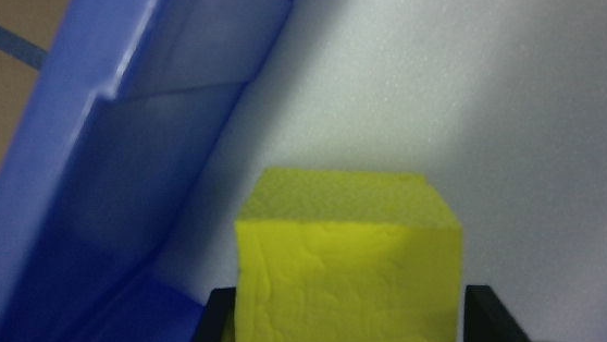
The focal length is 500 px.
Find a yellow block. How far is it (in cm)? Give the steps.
Pixel: (347, 292)
Endpoints: (238, 278), (460, 283)
Size in the image = √((460 − 238)² + (283 − 278)²) = 222 px
Actual size ≈ 5.6 cm
Distance = focal length × actual size ÷ size in the image = 500 × 5.6 ÷ 222 = 12.6 cm
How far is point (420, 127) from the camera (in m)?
0.184
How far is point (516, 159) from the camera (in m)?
0.183
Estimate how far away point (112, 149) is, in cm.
9.9
